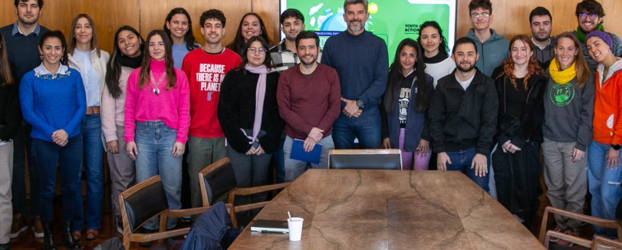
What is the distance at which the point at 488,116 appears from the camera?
4.76 meters

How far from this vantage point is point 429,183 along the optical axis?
3.82 m

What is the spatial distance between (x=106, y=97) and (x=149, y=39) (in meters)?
0.53

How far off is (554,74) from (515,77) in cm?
28

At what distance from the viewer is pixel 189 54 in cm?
524

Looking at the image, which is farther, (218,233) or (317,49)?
(317,49)

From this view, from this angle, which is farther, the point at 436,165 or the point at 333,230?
the point at 436,165

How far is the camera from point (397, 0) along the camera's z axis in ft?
21.2

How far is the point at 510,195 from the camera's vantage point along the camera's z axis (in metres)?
5.05

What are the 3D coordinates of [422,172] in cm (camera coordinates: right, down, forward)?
(66, 28, 417)

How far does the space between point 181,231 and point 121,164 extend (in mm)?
1985

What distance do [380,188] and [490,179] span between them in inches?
66.2

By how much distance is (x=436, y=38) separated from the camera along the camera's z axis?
5055 millimetres

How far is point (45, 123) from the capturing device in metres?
4.86

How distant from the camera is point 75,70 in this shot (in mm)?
4957

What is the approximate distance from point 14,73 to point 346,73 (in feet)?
7.33

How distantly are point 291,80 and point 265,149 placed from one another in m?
0.53

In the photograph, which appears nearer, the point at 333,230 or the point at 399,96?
the point at 333,230

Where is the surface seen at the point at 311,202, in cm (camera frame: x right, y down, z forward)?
(0, 36, 335)

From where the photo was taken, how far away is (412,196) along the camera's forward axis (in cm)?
347

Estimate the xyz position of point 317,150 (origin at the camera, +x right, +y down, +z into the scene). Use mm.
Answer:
(45, 177, 4903)
